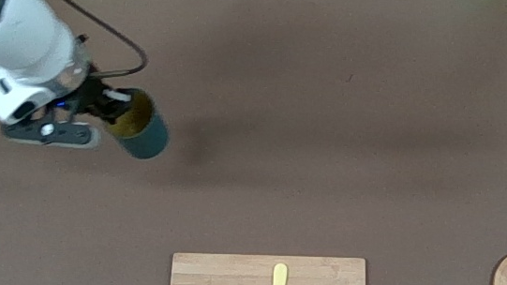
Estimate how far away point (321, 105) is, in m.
1.175
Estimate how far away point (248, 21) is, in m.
1.235
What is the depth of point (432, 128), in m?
1.158
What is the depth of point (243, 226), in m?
1.098
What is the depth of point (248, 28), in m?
1.234
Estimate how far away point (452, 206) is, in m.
1.100
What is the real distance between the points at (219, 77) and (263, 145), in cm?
16.9
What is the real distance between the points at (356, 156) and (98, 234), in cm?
48.6
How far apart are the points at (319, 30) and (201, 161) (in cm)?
35.6
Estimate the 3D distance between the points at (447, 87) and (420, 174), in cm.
18.8
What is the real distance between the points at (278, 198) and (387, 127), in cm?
24.6
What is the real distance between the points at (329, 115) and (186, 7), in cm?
37.3
